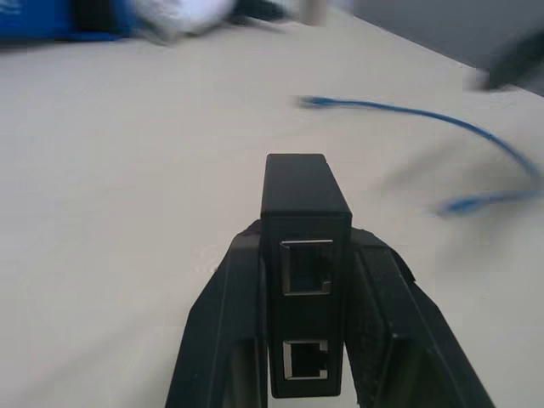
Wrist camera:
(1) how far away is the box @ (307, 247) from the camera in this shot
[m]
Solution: 0.071
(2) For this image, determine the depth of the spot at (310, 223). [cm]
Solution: 7.1
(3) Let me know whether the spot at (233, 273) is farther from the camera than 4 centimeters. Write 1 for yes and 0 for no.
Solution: 1
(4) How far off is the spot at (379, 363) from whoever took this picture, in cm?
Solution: 6.0
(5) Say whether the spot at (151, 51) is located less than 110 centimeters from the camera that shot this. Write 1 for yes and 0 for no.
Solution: 1
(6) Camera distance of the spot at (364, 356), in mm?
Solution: 66
